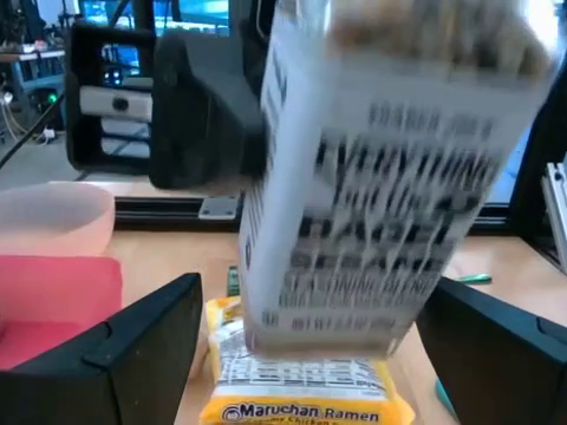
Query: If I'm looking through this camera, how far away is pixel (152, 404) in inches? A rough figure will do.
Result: The picture puts pixel (152, 404) at a depth of 3 in.
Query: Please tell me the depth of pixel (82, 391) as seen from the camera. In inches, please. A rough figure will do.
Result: The z-distance from the camera to pixel (82, 391) is 2 in.
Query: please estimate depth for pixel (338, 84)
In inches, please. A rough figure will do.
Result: The camera depth at pixel (338, 84) is 2 in.
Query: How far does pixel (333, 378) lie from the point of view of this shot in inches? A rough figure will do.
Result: Along the camera's viewing axis, pixel (333, 378) is 10 in out.
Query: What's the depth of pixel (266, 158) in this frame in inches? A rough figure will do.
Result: Pixel (266, 158) appears at a camera distance of 3 in.
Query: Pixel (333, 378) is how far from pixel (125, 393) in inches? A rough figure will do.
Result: The distance from pixel (125, 393) to pixel (333, 378) is 9 in.
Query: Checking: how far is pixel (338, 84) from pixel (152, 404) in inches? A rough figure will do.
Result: Measured point to point, pixel (338, 84) and pixel (152, 404) are 3 in apart.
